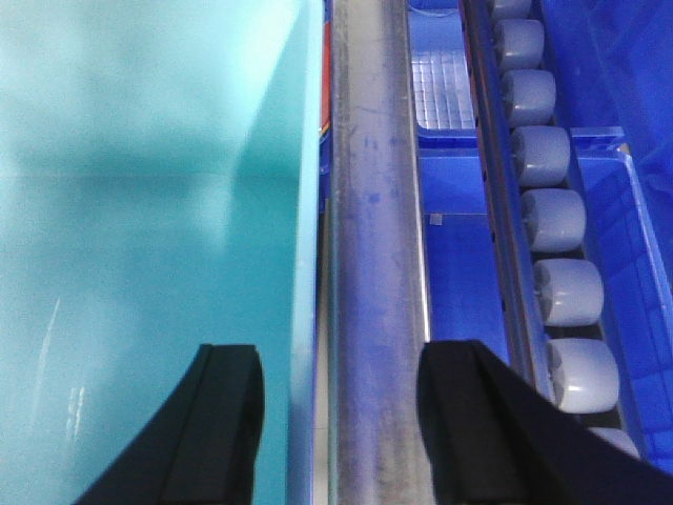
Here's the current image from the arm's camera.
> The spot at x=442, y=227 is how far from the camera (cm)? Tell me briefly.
Maybe 85.4 cm.
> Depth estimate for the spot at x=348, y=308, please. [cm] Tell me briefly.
19.5 cm, roughly.
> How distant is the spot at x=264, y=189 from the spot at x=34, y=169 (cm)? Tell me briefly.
Around 10.8 cm, point to point.
